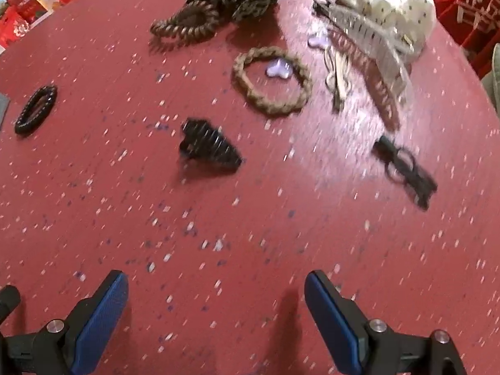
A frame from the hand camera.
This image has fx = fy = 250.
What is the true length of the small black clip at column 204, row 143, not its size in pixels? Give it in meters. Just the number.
0.03
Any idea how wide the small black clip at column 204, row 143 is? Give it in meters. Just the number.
0.02
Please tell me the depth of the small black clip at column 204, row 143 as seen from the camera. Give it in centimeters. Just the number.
14
